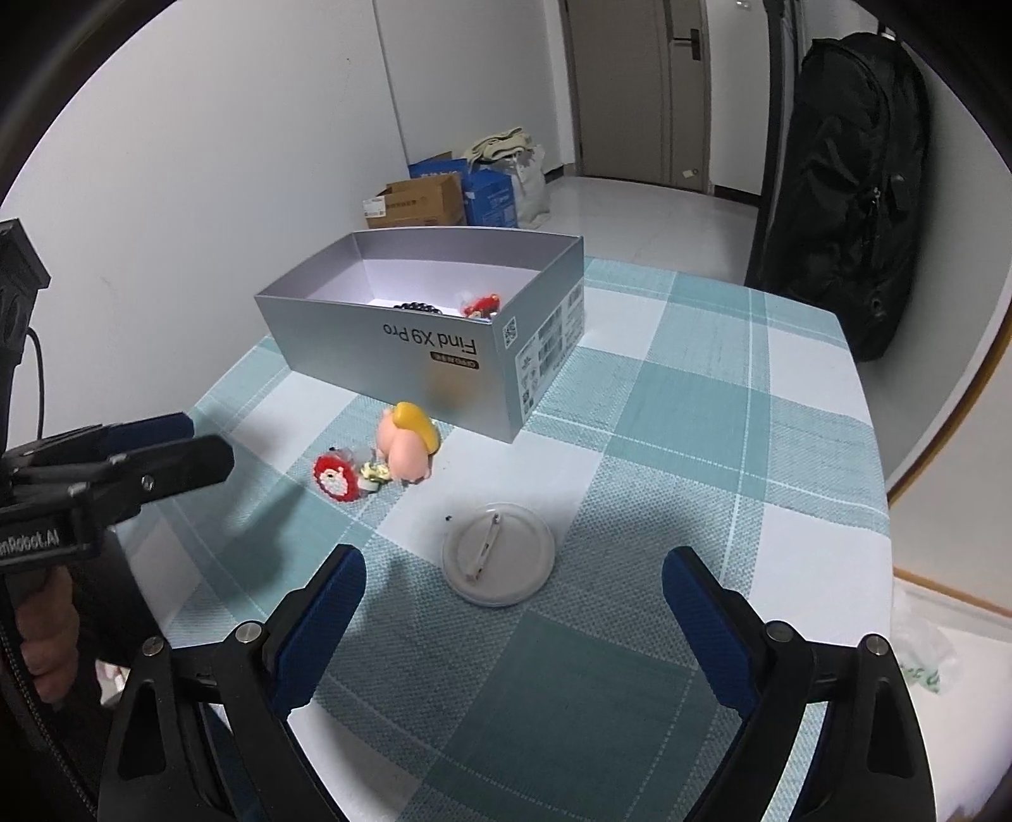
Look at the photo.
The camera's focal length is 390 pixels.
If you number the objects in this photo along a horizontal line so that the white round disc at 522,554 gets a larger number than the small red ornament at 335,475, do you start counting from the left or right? left
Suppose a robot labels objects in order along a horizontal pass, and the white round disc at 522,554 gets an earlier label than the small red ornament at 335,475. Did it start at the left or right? right
